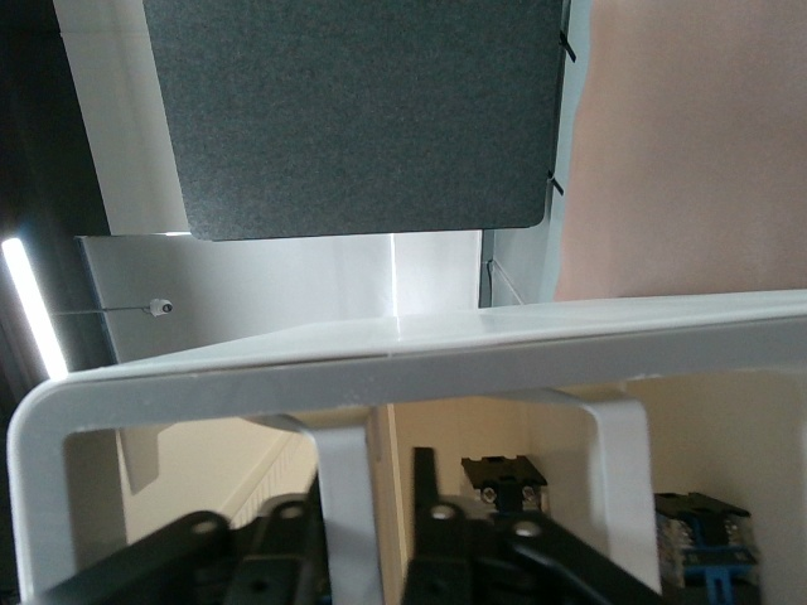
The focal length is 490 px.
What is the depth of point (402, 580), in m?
0.139
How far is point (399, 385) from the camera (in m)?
0.107
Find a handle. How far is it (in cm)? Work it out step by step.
Position in the image: (341, 504)
Opposite edges: (325, 519), (373, 513)
Span in the image = √((373 - 325)² + (519 - 513)²) = 48 px
Physical span ≈ 1.1 cm
Depth = focal length × physical span / span in the image = 490 × 1.1 / 48 = 11.2 cm
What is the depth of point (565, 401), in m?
0.120
